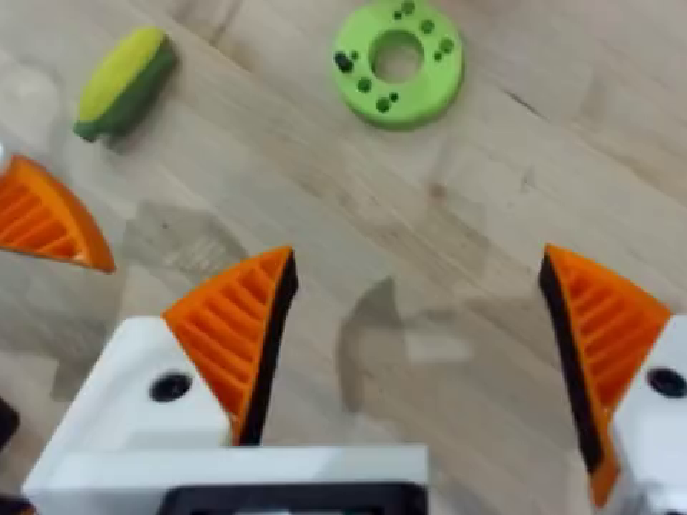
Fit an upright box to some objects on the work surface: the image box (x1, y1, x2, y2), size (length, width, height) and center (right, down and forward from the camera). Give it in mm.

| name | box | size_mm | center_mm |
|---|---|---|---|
| yellow green toy corn | [73, 27, 179, 142] | [89, 31, 32] | [-149, -119, 388] |

